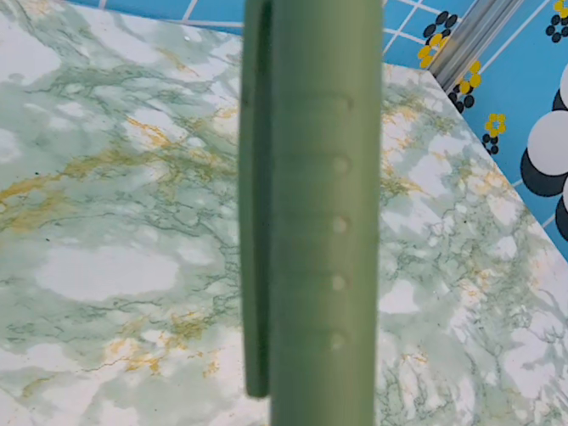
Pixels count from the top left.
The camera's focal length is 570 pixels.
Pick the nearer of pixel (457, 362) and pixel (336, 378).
pixel (336, 378)
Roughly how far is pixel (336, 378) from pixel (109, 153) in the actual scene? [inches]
14.7 inches
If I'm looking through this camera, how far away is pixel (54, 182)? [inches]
14.5 inches
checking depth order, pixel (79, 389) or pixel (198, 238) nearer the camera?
pixel (79, 389)
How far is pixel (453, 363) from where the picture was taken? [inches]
17.7 inches
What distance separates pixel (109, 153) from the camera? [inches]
16.0 inches
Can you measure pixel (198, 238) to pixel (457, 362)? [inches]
9.0 inches
